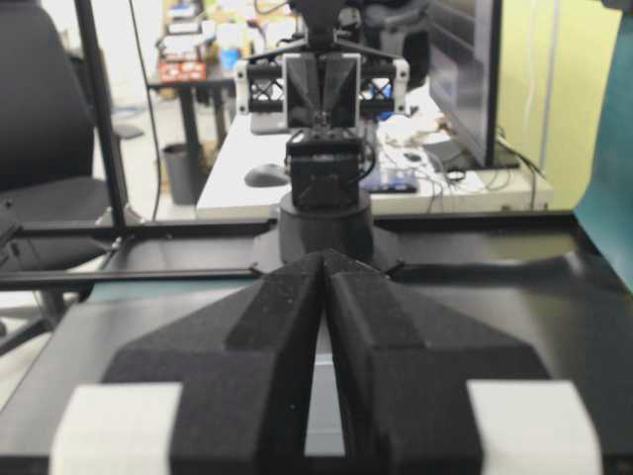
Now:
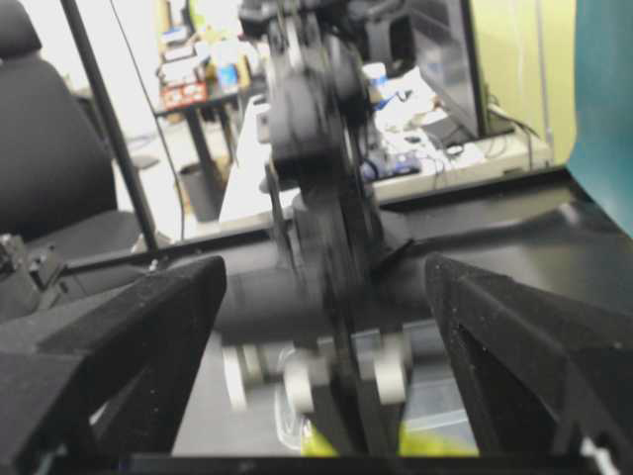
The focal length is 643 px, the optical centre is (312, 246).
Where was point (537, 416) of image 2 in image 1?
on the gripper
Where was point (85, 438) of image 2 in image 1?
on the gripper
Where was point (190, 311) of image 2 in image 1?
on the gripper
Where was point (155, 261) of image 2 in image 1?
[119, 239]
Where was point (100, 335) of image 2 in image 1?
on the gripper
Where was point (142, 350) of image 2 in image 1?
on the gripper
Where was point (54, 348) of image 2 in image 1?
on the gripper
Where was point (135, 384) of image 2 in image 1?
on the gripper
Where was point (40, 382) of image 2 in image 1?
on the gripper
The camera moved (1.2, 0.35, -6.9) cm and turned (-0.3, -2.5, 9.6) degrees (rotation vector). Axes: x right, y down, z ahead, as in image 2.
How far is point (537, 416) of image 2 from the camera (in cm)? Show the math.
Same point in image 1: it moves with the camera, so can't triangulate
Depth ≈ 11.9 cm
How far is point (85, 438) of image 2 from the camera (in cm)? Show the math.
Same point in image 1: it moves with the camera, so can't triangulate
Depth ≈ 8.4 cm
